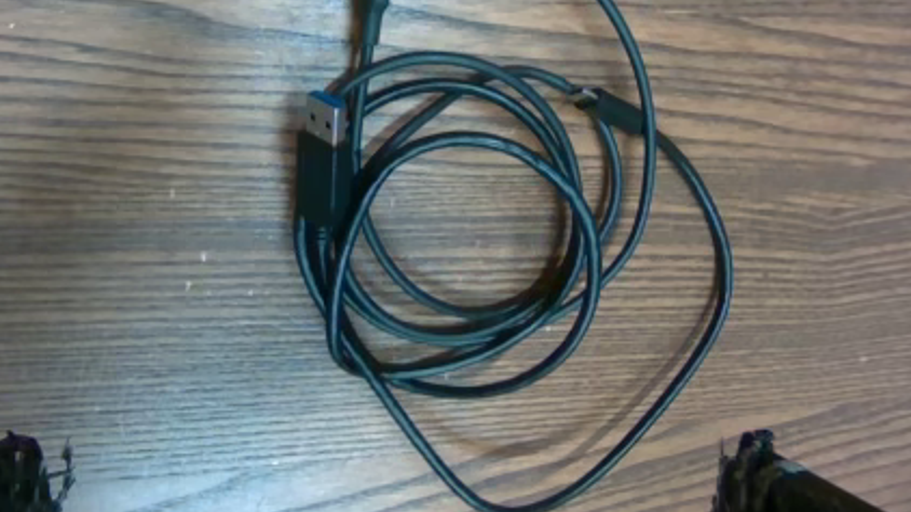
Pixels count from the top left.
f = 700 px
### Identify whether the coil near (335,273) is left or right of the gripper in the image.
left

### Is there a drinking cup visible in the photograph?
No, there is no drinking cup visible in the photograph.

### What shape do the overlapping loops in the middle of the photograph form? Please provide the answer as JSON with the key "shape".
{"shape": "roughly circular"}

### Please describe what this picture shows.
The picture shows a dark cable with a USB connector, loosely coiled on a wood-grain surface, with dark gripper tips partly visible at the lower corners.

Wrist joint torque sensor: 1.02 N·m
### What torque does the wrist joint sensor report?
1.02 N·m

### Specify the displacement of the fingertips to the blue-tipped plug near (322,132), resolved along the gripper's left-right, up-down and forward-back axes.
left 20 mm, then up 8 mm, then forward 123 mm

